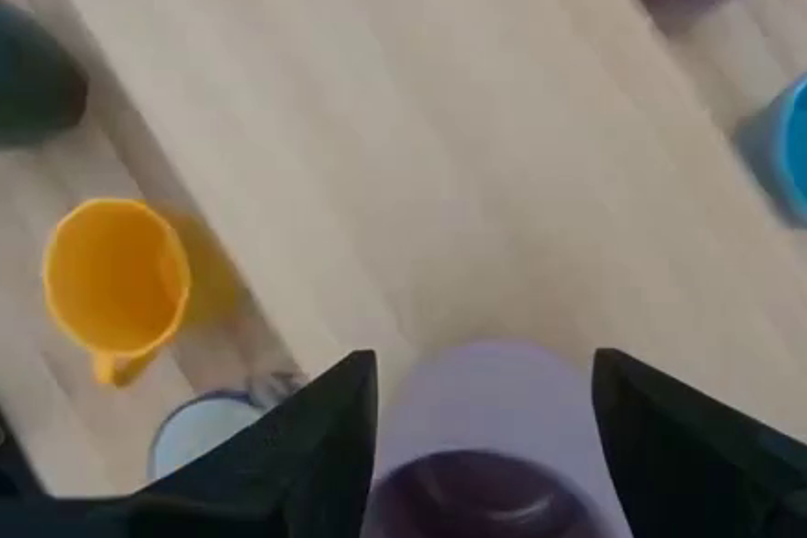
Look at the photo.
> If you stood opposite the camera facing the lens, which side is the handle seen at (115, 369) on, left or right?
right
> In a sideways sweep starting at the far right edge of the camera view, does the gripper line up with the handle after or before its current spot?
after
